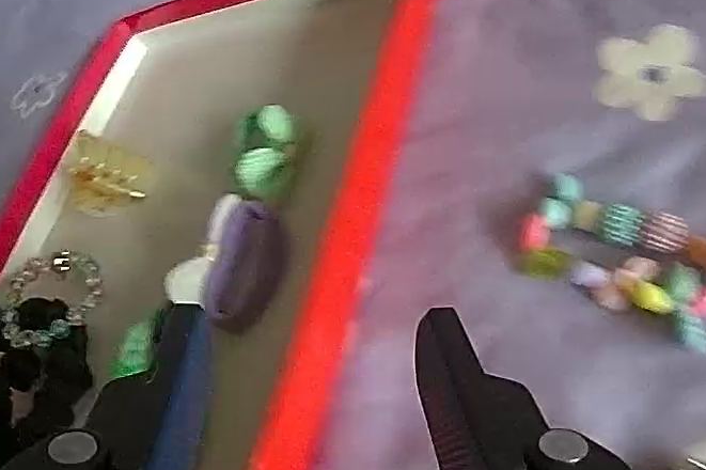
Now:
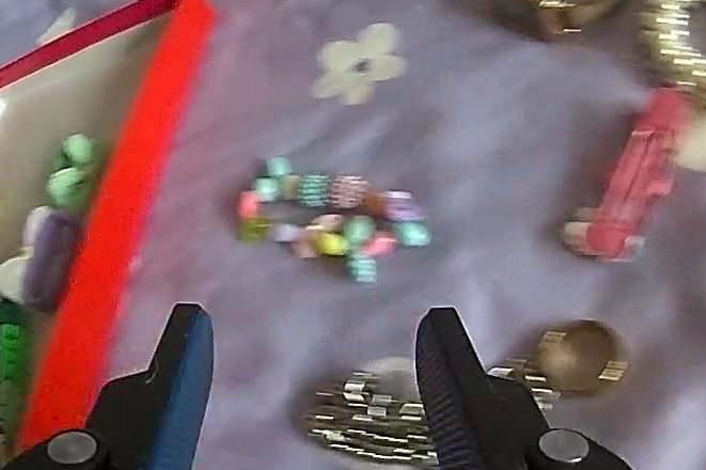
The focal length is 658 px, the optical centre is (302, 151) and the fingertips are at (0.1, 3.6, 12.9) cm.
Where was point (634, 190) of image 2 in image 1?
out of view
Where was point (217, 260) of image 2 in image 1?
[491, 296]
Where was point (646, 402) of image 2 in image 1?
out of view
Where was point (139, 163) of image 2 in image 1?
[375, 157]
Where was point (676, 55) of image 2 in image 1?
out of view
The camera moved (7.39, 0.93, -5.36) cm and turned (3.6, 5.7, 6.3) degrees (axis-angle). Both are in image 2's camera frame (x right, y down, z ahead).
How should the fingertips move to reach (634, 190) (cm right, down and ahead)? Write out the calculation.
In image 1: out of view, so can't triangulate
Depth by eye: about 17.5 cm
Right of the camera: about 9.8 cm
Down from the camera: about 1.1 cm
From the fingertips = (right, down, depth) - fingertips = (9.8, 1.1, 17.5) - (0.1, 3.6, 12.9) = (9.7, -2.5, 4.6) cm
If I closed now, would that point be between the fingertips? no
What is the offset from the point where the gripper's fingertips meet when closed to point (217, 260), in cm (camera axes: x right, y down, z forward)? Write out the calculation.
In image 1: (491, 296)
Lens distortion: small
Corrected for the turn = (491, 296) rotated by (-3.6, -5.7, -6.3) degrees = (441, 318)
Shift in x = 441 - 217 = 224 px
Pixels from centre = 441 - 302 = 139 px
Depth = (focal length * move right - pixels from centre * move ahead) / shift = (658 * 7.39 - 139 * (-5.36)) / 224 = (4862.62 - (-745.04)) / 224 = 5607.66 / 224 = 25.0 cm
Right of the camera = (x - centre x) * depth / focal length = (217 - 302) * 25.0 / 658 = -3.2 cm
Down from the camera = (y - centre y) * depth / focal length = (260 - 151) * 25.0 / 658 = 4.1 cm
From the fingertips = (right, down, depth) - fingertips = (-3.2, 4.1, 25.0) - (0.1, 3.6, 12.9) = (-3.3, 0.5, 12.1) cm
If I closed now, would that point be between the fingertips? no
